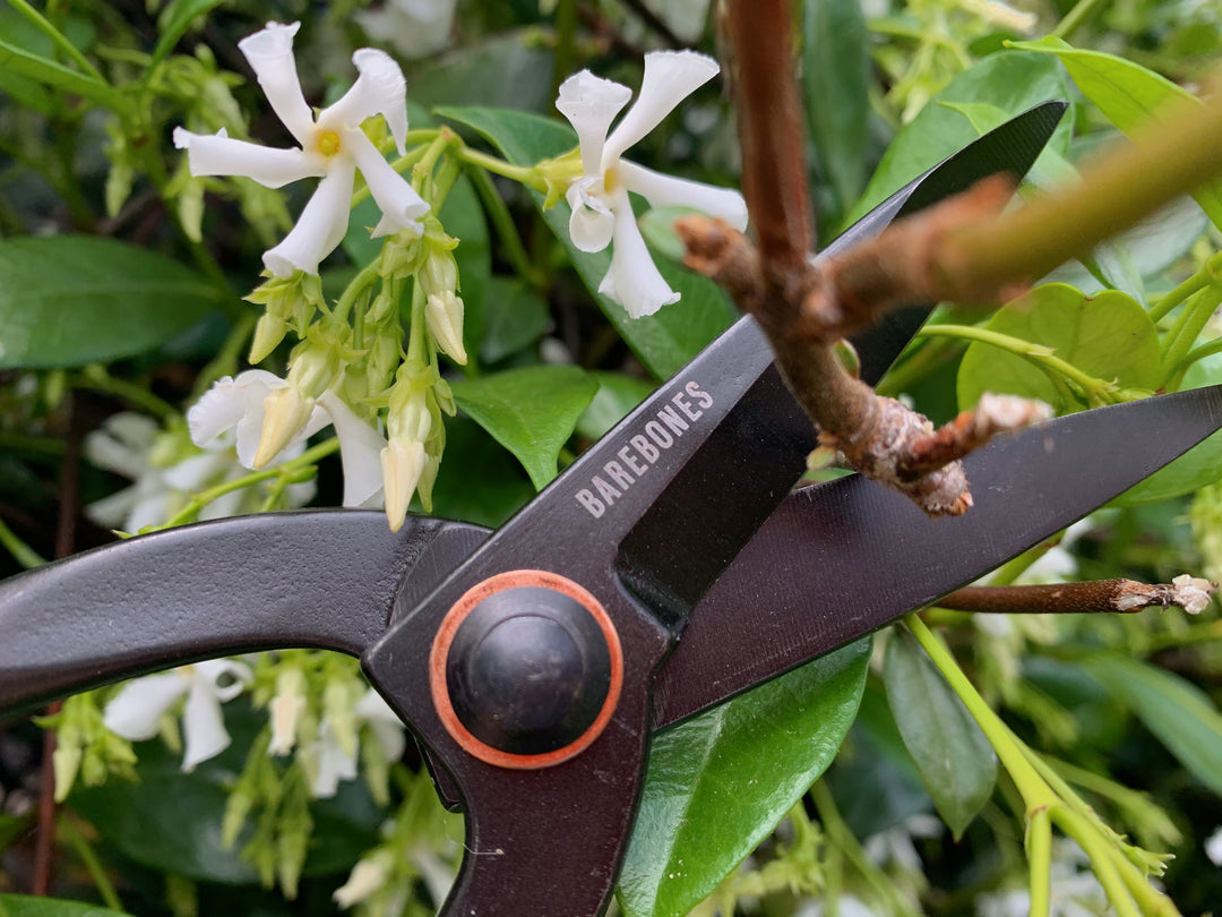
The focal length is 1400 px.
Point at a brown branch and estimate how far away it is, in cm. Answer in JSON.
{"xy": [1084, 598], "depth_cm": 14.4}
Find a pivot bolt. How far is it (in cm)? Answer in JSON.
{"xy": [527, 670], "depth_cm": 13.2}
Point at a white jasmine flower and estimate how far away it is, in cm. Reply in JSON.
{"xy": [627, 177], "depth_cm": 14.8}
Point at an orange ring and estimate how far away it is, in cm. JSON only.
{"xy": [444, 653], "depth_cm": 13.7}
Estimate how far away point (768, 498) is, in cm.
14.2
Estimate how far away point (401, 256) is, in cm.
13.9
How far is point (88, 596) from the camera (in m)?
0.139
